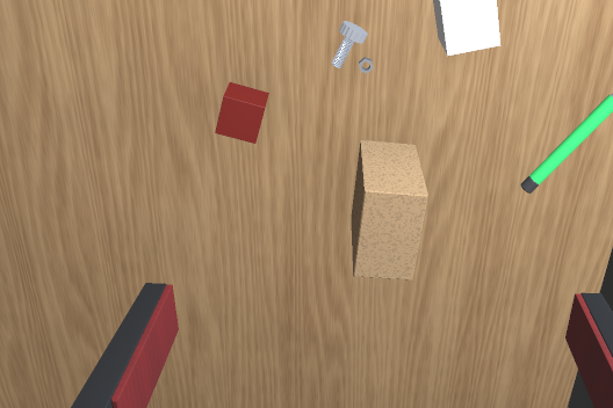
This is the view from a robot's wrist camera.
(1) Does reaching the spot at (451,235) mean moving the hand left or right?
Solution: right
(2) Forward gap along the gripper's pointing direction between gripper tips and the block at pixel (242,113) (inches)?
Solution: 10.8 in
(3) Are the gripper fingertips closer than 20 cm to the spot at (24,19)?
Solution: nope
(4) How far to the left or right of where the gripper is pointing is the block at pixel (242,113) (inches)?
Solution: left 3.6 in
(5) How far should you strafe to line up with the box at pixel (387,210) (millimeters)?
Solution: right 11 mm
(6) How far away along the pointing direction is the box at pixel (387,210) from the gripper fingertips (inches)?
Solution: 9.0 in
